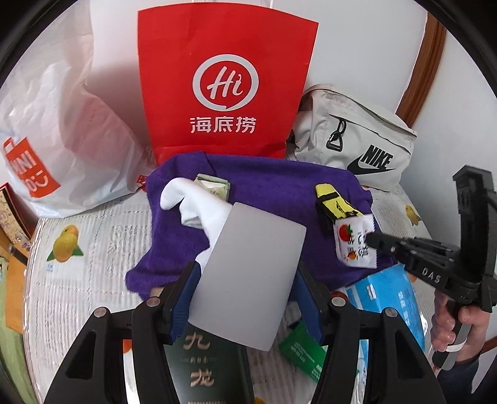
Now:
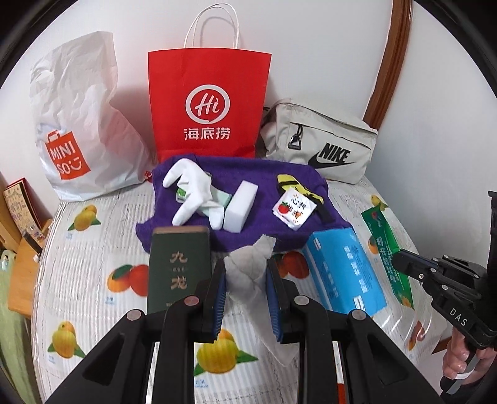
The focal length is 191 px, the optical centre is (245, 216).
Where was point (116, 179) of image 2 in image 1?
[97, 192]
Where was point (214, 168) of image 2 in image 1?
[231, 171]
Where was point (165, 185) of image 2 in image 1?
[163, 207]
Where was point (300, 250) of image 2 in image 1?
[344, 289]
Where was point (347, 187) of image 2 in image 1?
[383, 196]
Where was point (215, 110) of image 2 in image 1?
[236, 92]
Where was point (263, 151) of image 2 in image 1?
[291, 147]
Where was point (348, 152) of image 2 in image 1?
[391, 157]
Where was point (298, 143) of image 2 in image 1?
[339, 142]
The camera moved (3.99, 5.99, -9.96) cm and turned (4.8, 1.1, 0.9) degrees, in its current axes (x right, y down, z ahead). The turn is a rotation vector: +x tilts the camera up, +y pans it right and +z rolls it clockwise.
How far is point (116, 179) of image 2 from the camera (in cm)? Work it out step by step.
In image 1: (97, 192)
Lens distortion: too large to triangulate
Estimated depth ≈ 30.9 cm
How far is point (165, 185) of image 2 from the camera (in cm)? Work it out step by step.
In image 1: (163, 207)
Lens distortion: too large to triangulate
Estimated depth ≈ 31.6 cm
